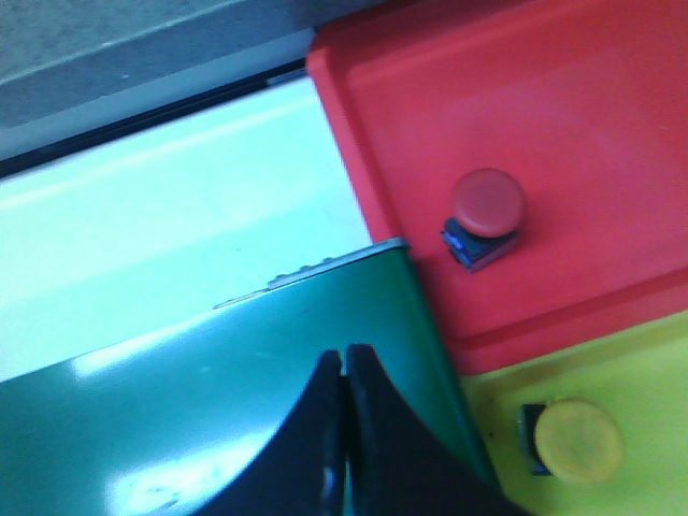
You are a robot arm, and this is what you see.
[request] How wide is the red button at x=488, y=196 from the gripper's point of view? Roughly is fine. Reply in plain English.
[reply] Just about 3cm.
[request] What's the yellow button at x=578, y=440's width? Roughly is fine. Reply in plain English.
[reply] About 4cm across.
[request] which one closer to camera, the yellow button at x=578, y=440 or the red button at x=488, y=196? Reply in plain English.
[reply] The yellow button, I think.
